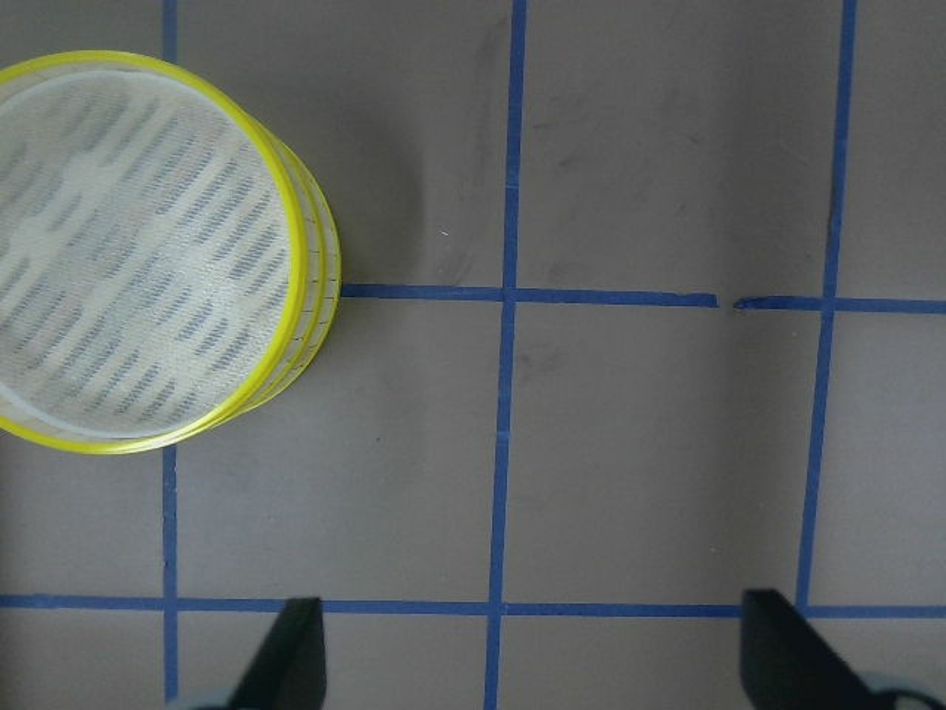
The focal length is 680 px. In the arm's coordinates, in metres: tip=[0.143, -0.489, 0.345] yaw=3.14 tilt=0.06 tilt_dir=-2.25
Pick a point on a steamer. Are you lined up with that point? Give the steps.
Steamer: at (314, 280)
Where the gripper would land: (478, 411)
Error right in the picture ~ -0.098 m
Error up in the picture ~ 0.092 m
Picture right, in the arm's axes = (cos(yaw), sin(yaw)) = (cos(3.14), sin(3.14)) = (-1.000, 0.002)
Picture up, in the arm's axes = (-sin(yaw), cos(yaw)) = (-0.002, -1.000)
Move = error right * picture right + error up * picture up = -0.098 * (-1.000, 0.002) + 0.092 * (-0.002, -1.000) = (0.098, -0.092) m
New position = tip + move = (0.143, -0.489) + (0.098, -0.092) = (0.241, -0.581) m
Distance to move = sqrt(0.098**2 + (-0.092)**2) = 0.134 m
Lined up (within 0.02 m)? 0.134 >= 0.02, so no
